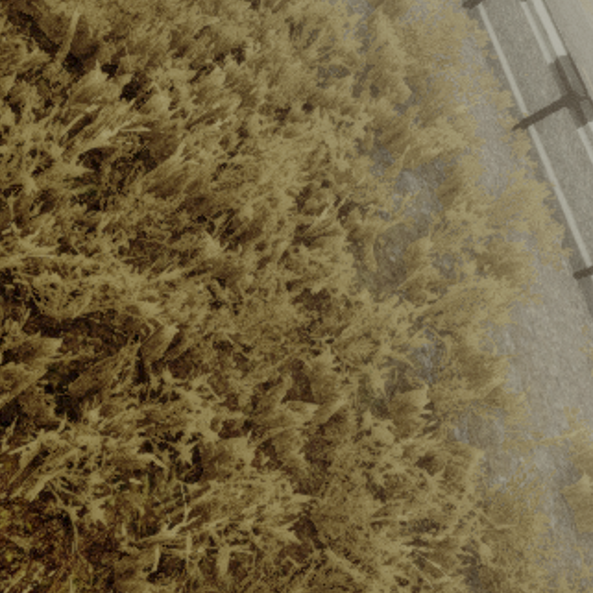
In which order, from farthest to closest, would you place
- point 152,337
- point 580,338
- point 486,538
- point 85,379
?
point 580,338 > point 486,538 > point 152,337 > point 85,379

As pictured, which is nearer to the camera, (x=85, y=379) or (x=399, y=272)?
(x=85, y=379)

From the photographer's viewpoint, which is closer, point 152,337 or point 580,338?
point 152,337

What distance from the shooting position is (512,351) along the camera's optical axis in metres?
5.21

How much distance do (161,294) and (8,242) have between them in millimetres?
670

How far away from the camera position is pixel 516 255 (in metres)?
5.18

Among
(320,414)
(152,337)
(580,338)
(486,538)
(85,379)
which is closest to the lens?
(85,379)

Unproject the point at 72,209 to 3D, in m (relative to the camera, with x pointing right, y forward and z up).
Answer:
(-1.00, 2.78, 0.41)

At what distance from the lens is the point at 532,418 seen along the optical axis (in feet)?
16.6

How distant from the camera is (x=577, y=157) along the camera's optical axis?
787 cm

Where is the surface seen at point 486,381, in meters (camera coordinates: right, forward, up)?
(1.40, 4.36, -0.60)

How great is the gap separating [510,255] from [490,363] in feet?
4.26

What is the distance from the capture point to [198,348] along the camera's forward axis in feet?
10.1

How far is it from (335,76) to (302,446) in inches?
123

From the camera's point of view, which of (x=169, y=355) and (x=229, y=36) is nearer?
(x=169, y=355)

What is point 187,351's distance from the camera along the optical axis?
124 inches

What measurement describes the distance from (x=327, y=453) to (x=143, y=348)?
4.29 feet

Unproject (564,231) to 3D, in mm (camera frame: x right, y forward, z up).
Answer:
(3269, 6857, 787)

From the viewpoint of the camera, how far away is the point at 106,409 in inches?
106

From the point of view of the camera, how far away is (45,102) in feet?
10.4

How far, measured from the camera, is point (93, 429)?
2467 mm

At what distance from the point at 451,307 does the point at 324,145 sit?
1553 millimetres

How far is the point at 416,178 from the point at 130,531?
3.52m
